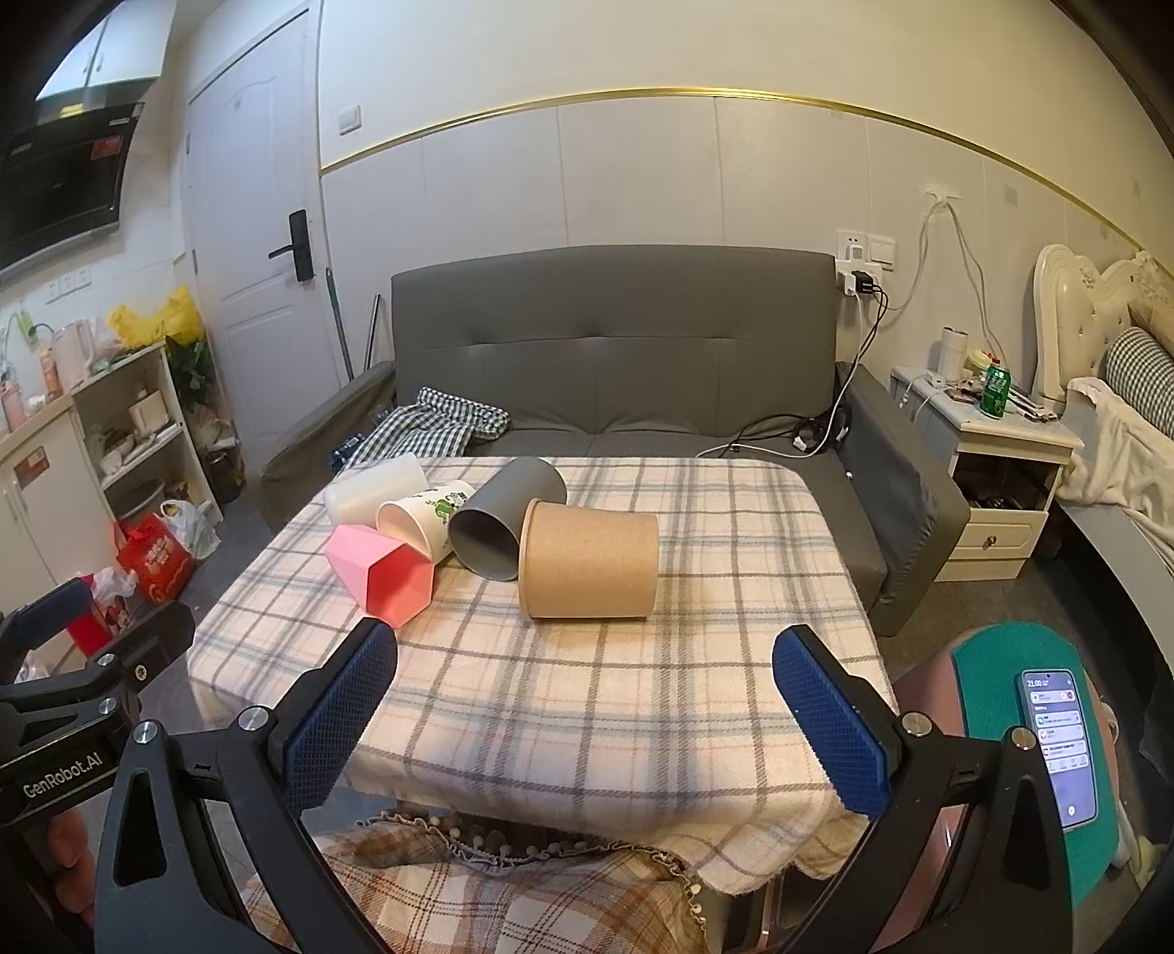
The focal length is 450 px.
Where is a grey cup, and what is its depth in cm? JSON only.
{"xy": [532, 481], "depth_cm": 37.8}
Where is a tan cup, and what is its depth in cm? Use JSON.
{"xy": [588, 564], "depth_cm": 28.0}
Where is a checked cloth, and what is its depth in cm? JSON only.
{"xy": [654, 730], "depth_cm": 23.8}
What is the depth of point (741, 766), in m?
0.209
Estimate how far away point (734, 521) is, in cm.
41.3
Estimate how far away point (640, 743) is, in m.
0.232
